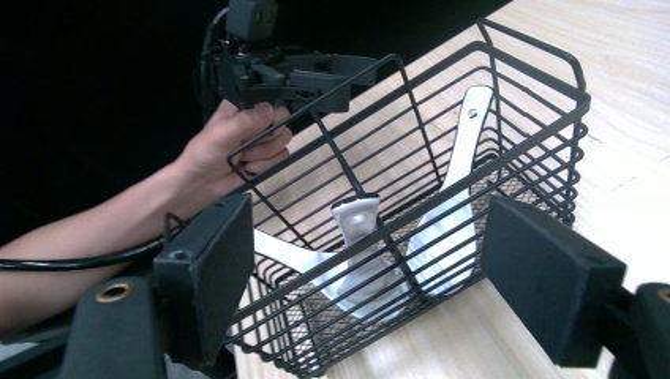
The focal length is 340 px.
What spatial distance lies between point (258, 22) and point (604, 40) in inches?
12.75

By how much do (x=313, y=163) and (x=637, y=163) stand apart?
0.944ft

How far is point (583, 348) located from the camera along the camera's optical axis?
0.218 feet

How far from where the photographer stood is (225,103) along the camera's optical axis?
28.2 centimetres

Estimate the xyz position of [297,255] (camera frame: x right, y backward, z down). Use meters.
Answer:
(-0.023, -0.214, 0.041)

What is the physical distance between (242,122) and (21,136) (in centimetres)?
102.3

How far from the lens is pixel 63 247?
1.053ft

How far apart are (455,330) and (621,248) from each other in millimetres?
118

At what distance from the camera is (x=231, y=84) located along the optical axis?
0.251 m

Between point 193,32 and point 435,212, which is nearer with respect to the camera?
point 435,212

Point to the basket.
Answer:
(443, 158)

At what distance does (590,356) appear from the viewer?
0.219 feet

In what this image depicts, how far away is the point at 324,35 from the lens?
0.990 metres

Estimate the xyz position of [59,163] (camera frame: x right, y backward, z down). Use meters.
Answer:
(-0.813, -1.007, -0.077)

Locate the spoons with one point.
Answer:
(446,226)

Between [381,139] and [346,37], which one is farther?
[346,37]

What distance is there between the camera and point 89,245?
321 mm

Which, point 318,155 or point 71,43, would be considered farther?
point 71,43

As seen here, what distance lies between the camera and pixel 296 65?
28.5 cm
